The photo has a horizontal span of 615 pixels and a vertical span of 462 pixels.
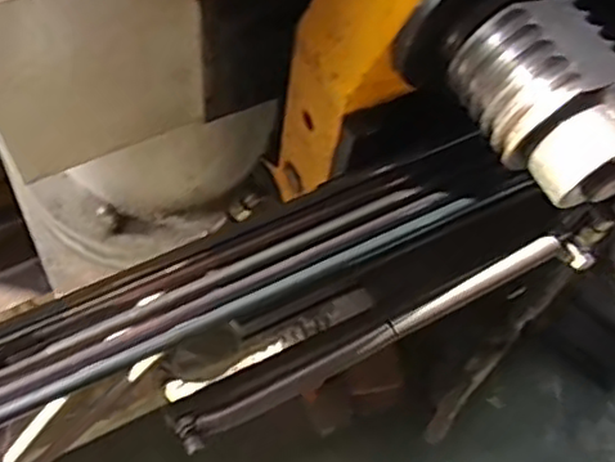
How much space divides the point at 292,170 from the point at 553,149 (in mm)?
290

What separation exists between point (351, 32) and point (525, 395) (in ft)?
4.08

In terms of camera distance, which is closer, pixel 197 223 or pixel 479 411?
pixel 197 223

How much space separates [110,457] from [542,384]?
88.2 cm

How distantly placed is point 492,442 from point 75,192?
1011 mm

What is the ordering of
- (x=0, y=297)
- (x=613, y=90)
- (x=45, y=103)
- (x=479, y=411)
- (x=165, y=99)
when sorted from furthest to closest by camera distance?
1. (x=479, y=411)
2. (x=0, y=297)
3. (x=165, y=99)
4. (x=45, y=103)
5. (x=613, y=90)

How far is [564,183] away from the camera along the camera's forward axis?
40.4 centimetres

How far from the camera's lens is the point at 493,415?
1511mm

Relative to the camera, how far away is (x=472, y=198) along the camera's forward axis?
0.49 meters

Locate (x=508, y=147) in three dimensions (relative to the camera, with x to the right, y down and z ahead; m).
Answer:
(0.117, -0.049, 0.427)

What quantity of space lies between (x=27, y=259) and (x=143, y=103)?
47.5 cm

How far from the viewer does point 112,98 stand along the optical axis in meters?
0.59

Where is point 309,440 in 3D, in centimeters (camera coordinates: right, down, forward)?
(0.3, 41.0, 144.2)

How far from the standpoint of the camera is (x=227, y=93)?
65.0 centimetres

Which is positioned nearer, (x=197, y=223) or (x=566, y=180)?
(x=566, y=180)

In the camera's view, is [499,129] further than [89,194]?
No

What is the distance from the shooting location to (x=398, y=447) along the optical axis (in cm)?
146.4

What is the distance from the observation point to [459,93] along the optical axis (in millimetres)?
446

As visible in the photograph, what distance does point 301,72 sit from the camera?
1.718ft

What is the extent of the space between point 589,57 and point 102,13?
1.089 feet

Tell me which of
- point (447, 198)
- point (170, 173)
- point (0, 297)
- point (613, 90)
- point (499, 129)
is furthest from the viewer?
point (0, 297)

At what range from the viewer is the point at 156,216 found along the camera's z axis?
2.873 ft

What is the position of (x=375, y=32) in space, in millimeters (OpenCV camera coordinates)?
(41, -121, 439)
